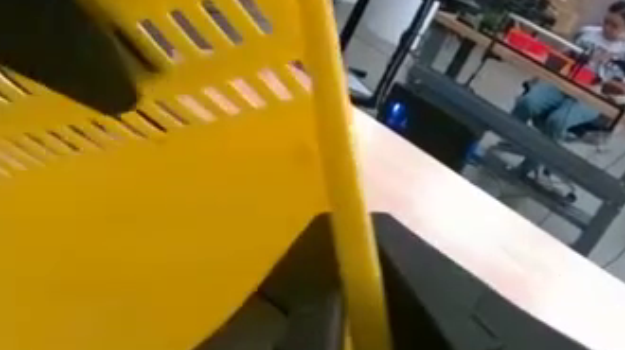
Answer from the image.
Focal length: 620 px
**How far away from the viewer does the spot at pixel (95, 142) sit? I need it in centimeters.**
About 18 centimeters

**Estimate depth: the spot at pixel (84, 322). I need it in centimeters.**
About 18 centimeters

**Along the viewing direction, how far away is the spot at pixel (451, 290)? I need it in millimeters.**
About 76 millimeters

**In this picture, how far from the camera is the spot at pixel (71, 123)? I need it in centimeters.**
About 17 centimeters

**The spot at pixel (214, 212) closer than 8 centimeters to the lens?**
No

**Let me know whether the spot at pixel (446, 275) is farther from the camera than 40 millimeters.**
Yes

